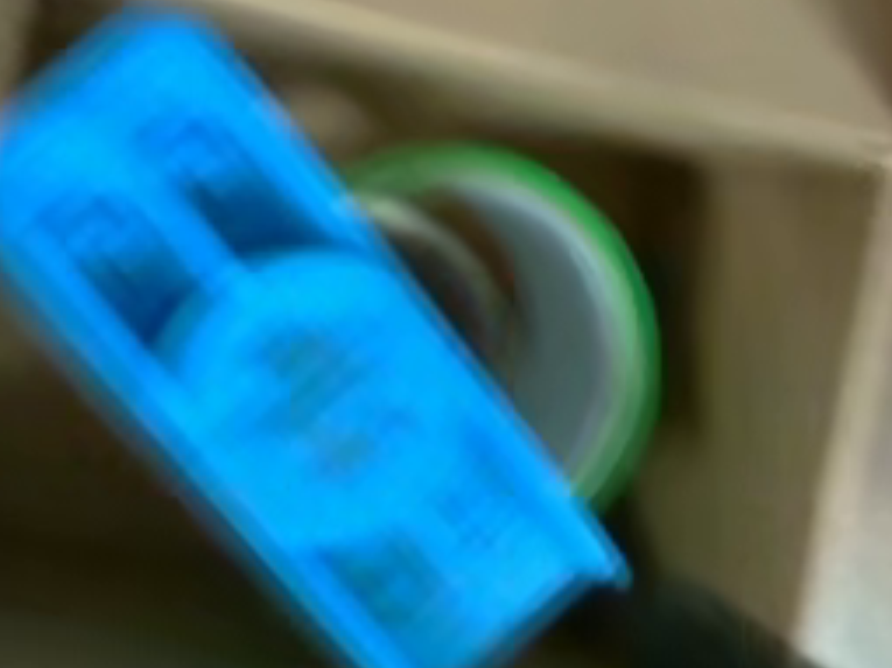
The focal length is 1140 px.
The real-world width of the blue case is close to 2 inches.
The 3D distance between the green tape roll at (582,368) and the blue case at (194,264) comes to 4 inches.
The length of the blue case is about 6 inches.
Measured from the camera, the green tape roll at (582,368) is 10 inches away.
